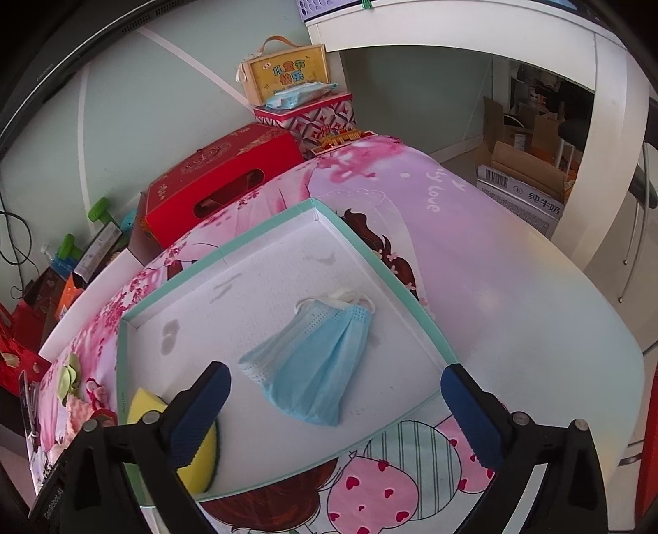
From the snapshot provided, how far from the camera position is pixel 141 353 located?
0.230 m

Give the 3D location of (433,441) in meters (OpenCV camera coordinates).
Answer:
(0.066, 0.100, 0.136)

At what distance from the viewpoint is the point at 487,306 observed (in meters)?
0.178

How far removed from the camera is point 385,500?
11.9cm

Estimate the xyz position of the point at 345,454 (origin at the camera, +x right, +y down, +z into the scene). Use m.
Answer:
(0.008, 0.111, 0.145)

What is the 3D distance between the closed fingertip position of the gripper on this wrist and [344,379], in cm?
2.8

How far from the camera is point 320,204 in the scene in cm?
25.9

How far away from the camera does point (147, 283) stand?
11.84 inches

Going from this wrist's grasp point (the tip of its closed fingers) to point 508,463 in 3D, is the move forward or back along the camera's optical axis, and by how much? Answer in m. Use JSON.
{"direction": "back", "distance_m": 0.086}

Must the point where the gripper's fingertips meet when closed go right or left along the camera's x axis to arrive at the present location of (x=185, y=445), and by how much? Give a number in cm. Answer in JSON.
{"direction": "left", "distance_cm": 5.0}

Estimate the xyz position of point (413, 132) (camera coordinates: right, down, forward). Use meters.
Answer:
(0.339, -0.673, 0.889)

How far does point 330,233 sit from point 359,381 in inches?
6.19

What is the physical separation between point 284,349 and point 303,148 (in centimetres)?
51.2

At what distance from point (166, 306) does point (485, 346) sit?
332 millimetres

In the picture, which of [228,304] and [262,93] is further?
[262,93]

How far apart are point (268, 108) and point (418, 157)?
1.281 ft

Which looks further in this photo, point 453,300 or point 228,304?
point 228,304

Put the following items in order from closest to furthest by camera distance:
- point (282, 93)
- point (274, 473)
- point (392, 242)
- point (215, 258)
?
1. point (274, 473)
2. point (392, 242)
3. point (215, 258)
4. point (282, 93)

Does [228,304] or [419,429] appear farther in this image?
[228,304]

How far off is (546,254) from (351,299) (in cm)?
21.5

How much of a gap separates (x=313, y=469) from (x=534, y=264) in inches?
10.31

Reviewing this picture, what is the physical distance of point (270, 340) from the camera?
14.7 cm

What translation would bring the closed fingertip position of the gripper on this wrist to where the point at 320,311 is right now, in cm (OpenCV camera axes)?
(-1.0, -2.2, 4.0)

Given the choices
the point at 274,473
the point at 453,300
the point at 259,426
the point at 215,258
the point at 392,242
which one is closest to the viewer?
the point at 274,473

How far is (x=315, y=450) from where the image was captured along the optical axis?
14.9 centimetres

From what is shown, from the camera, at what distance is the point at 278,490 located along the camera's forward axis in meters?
0.135

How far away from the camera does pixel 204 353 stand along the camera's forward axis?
0.213 meters
